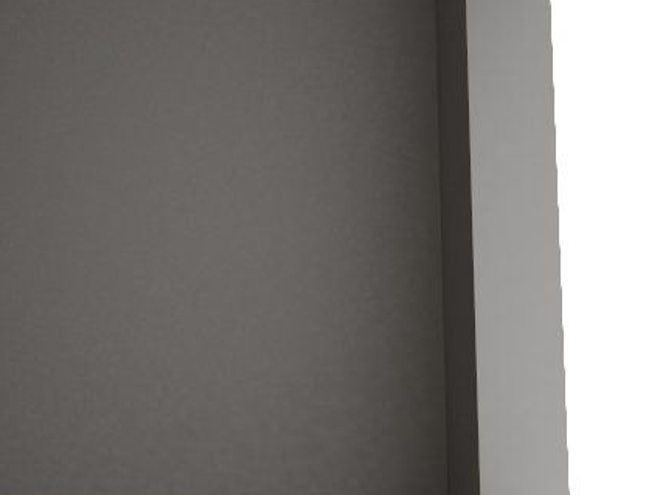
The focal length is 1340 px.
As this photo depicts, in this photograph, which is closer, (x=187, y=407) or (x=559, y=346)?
(x=559, y=346)

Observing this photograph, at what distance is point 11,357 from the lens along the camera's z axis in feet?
18.1

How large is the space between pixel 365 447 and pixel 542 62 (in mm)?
1746

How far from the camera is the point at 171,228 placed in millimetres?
5536

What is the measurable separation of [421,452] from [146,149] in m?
1.61

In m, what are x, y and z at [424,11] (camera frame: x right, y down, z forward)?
(0.40, -0.96, 5.55)

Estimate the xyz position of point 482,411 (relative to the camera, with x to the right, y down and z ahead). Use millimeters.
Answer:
(507, 538, 4902)

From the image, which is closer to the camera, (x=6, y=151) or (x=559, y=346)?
(x=559, y=346)

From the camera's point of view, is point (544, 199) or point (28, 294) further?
point (28, 294)

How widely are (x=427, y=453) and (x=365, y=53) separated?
1.59 m

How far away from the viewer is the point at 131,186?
18.1 feet

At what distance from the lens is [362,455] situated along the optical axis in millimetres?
5642

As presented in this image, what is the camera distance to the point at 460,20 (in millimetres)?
4944

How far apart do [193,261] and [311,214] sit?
1.69 ft

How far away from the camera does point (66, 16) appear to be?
17.9 feet

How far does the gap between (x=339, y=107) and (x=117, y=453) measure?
164cm

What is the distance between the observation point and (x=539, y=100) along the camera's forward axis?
4850 mm

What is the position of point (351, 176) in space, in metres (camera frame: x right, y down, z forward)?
(0.09, -0.29, 5.57)

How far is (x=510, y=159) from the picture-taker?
4855 millimetres

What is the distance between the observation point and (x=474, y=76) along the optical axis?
15.8 ft

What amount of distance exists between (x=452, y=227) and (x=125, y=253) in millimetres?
1319

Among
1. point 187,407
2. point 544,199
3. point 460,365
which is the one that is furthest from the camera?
point 187,407

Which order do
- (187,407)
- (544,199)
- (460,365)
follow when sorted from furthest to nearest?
(187,407) > (460,365) > (544,199)
